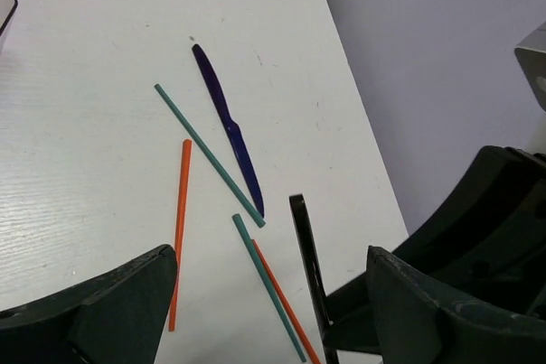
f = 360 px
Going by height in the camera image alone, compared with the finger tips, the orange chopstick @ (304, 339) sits lower.
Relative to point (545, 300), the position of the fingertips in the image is higher.
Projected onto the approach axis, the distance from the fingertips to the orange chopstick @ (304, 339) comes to 7 cm.
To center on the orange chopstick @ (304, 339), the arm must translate right.
